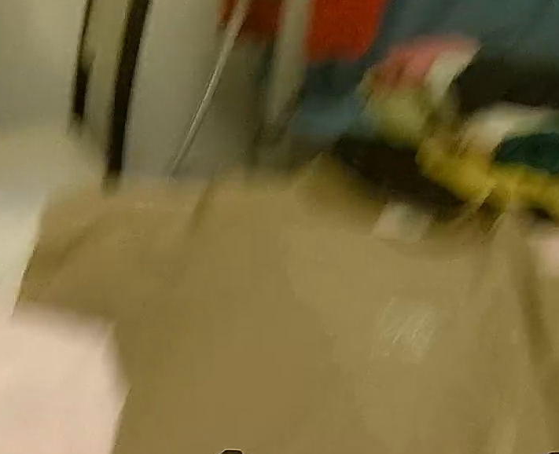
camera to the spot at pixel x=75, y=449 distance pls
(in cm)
37.6 cm
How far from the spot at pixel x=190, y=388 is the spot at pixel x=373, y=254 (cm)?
24.9 cm
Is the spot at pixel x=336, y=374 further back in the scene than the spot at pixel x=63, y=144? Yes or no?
no
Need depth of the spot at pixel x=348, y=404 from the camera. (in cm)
42.9 cm
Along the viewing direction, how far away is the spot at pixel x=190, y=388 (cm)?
42.5 cm
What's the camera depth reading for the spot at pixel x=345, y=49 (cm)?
116.9 cm
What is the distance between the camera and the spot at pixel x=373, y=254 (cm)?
58.8 cm
